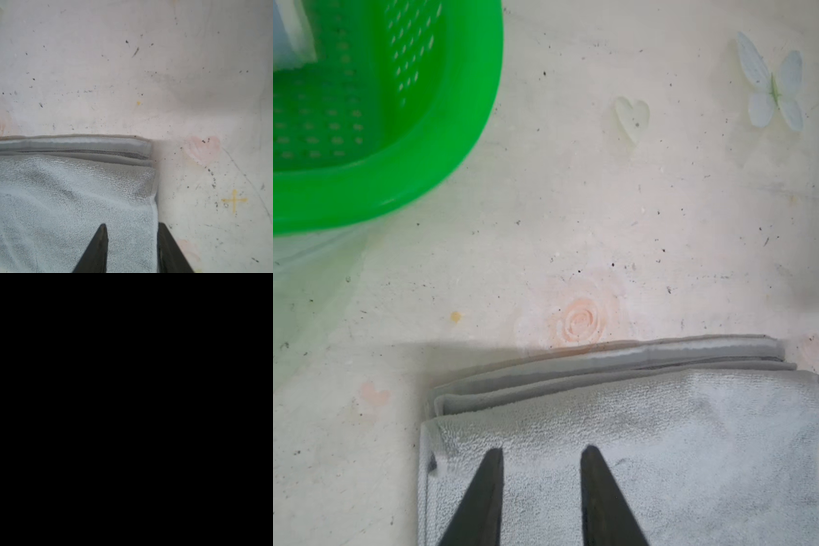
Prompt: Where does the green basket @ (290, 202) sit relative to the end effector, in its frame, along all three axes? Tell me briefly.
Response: I'd say 6.8cm to the left, 6.5cm up and 2.9cm forward.

